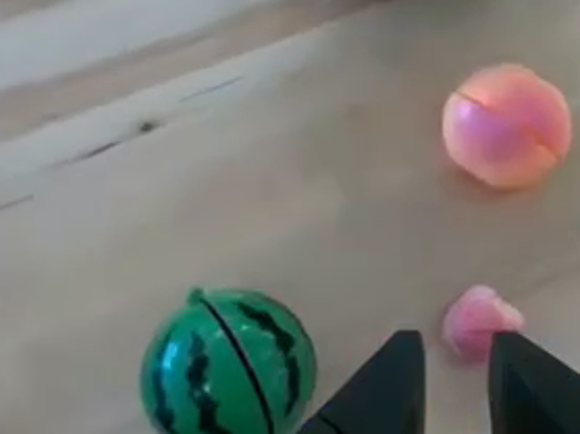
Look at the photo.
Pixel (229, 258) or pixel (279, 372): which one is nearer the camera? The closer one is pixel (279, 372).
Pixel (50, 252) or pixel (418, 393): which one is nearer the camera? The closer one is pixel (418, 393).
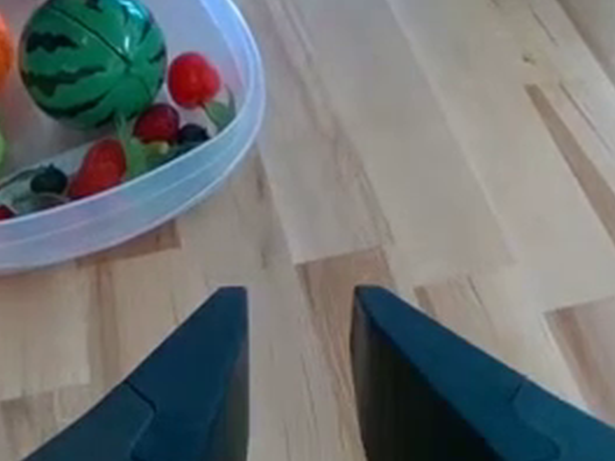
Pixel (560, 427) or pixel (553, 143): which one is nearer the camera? The closer one is pixel (560, 427).
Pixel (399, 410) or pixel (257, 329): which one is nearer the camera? The closer one is pixel (399, 410).
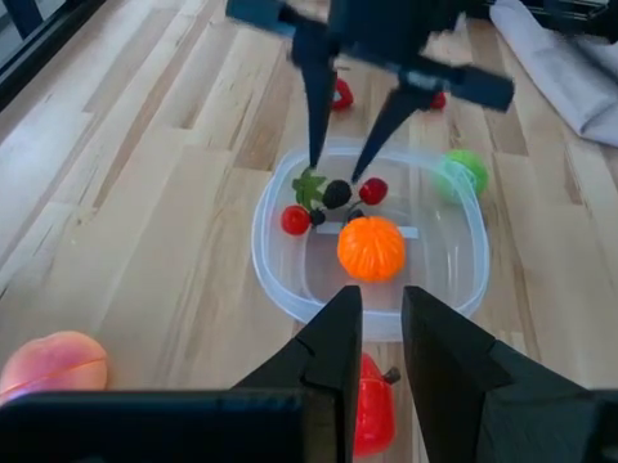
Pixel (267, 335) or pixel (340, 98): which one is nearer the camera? The closer one is pixel (267, 335).
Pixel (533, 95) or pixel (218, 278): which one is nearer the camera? The closer one is pixel (218, 278).
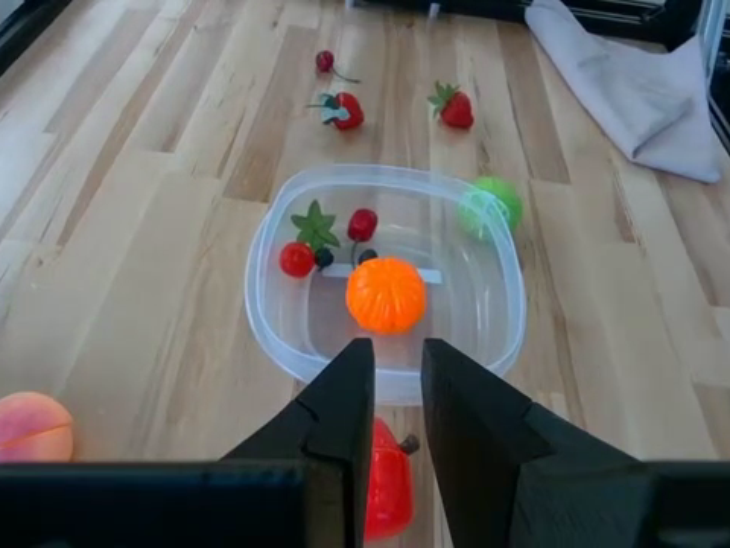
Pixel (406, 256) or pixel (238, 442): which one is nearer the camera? The closer one is pixel (238, 442).
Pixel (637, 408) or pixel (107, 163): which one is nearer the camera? The closer one is pixel (637, 408).
